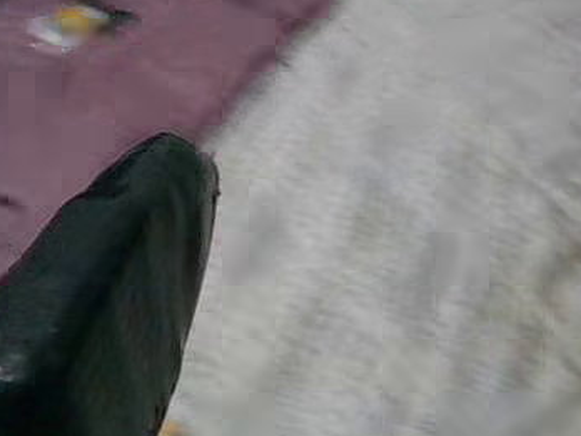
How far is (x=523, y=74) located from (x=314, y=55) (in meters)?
0.238

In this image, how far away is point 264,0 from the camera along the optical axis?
0.837 meters

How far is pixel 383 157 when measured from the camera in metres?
0.634

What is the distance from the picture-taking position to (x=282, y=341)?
51.1 cm

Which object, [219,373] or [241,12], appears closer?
[219,373]

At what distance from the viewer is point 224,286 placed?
554 millimetres

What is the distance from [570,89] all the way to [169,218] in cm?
67.6

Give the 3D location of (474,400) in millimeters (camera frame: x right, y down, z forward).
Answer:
(123, 120, 454)

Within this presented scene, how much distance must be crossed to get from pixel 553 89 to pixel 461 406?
0.377 meters

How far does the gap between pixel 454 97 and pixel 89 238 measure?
2.151 ft

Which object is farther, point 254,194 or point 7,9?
point 7,9

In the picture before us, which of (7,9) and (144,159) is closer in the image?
(144,159)

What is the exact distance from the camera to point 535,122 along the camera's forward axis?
25.30 inches

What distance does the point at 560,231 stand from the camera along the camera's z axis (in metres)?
0.542

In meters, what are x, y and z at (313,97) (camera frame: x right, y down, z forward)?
(0.024, -0.128, 0.719)

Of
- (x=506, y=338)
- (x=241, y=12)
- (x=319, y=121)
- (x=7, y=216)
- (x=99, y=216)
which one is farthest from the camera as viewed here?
(x=241, y=12)

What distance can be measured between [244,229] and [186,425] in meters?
0.174

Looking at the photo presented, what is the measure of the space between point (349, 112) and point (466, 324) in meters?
0.279

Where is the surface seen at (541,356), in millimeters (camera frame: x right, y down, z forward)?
(175, 97, 468)

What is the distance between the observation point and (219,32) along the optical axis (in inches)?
31.30

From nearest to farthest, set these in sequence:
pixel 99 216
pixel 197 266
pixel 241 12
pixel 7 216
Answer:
pixel 99 216
pixel 197 266
pixel 7 216
pixel 241 12

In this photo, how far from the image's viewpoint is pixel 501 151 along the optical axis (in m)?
0.620

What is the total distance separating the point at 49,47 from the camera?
83.6 centimetres
